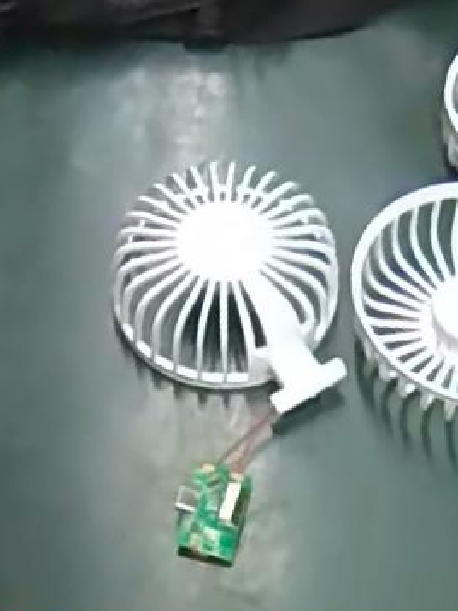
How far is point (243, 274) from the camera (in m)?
0.389
